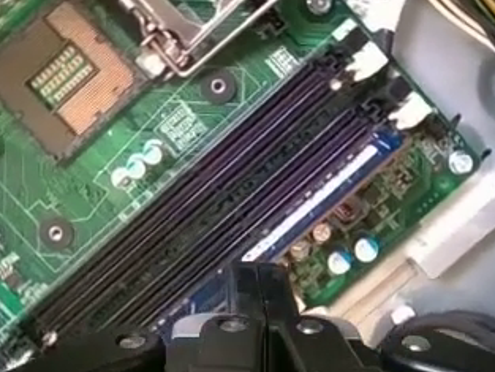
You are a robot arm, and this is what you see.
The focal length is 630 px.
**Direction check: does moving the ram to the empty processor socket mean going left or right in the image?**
left

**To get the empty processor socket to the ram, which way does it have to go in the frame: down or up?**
down

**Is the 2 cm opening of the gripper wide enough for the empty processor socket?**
no

